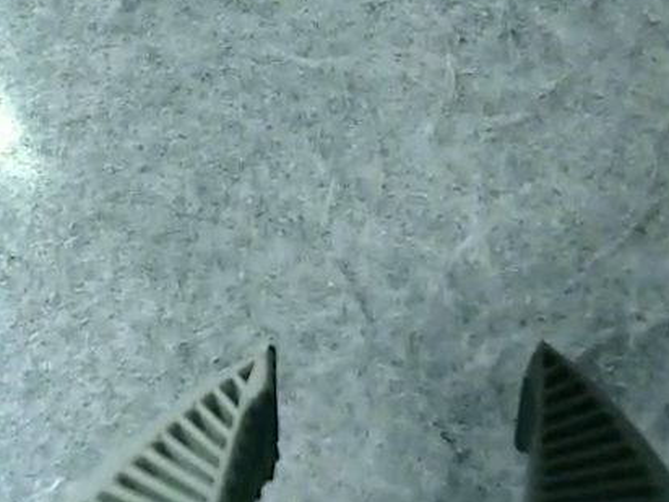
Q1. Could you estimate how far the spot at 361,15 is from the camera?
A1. The depth is 0.224 metres.

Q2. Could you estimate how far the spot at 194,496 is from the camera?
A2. The depth is 0.096 metres.

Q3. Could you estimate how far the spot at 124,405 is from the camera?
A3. The depth is 0.197 metres.

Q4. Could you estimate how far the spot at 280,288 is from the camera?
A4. The depth is 0.201 metres.

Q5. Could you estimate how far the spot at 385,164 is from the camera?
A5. The depth is 0.209 metres.

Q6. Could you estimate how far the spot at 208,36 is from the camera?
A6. The depth is 0.228 metres.

